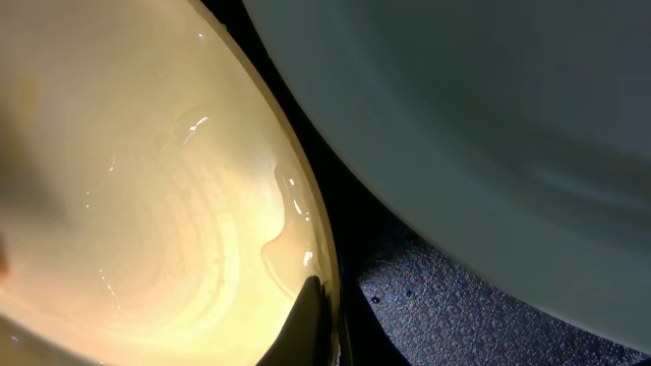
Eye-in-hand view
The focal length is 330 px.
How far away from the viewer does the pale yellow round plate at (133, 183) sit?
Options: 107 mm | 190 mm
107 mm
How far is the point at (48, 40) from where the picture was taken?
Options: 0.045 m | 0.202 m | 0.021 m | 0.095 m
0.095 m
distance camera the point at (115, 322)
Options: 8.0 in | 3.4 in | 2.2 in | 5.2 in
5.2 in
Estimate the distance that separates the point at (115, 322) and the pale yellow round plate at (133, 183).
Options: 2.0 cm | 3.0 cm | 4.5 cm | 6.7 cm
6.7 cm
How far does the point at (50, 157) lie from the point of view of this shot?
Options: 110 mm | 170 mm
110 mm
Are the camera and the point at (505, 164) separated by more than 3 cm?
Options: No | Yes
Yes
